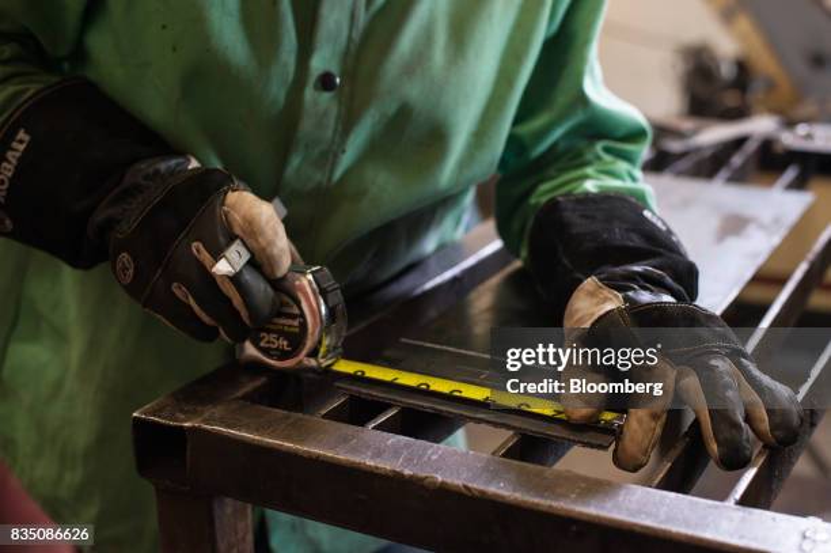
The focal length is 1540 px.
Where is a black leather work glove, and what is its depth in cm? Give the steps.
Position in the image: (660, 298)
Edge pixels: (549, 203), (750, 458)
Span in pixels = √((750 − 549)² + (458 − 203)²) = 325 px
True span ≈ 22.9 cm
Depth = focal length × true span / span in pixels = 1540 × 22.9 / 325 = 108.5 cm
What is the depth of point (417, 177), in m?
1.252
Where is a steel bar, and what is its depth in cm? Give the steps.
Position in the image: (481, 413)
Edge pixels: (337, 383), (611, 440)
Span in pixels = √((611 − 337)² + (440 − 383)²) = 280 px
True span ≈ 19.5 cm
Depth = focal length × true span / span in pixels = 1540 × 19.5 / 280 = 107.2 cm
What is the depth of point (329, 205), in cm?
124.1
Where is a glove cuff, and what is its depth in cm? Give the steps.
Position in the image: (607, 249)
Edge pixels: (530, 234), (697, 269)
Span in pixels = √((697 − 530)² + (269 − 234)²) = 171 px
True span ≈ 13.7 cm
Depth = focal length × true span / span in pixels = 1540 × 13.7 / 171 = 123.4 cm
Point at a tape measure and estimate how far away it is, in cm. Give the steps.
Position in the image: (463, 391)
Edge pixels: (330, 364), (621, 421)
Span in pixels = √((621 − 330)² + (421 − 364)²) = 297 px
True span ≈ 21.3 cm
Depth = focal length × true span / span in pixels = 1540 × 21.3 / 297 = 110.4 cm
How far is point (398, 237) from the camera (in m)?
1.326
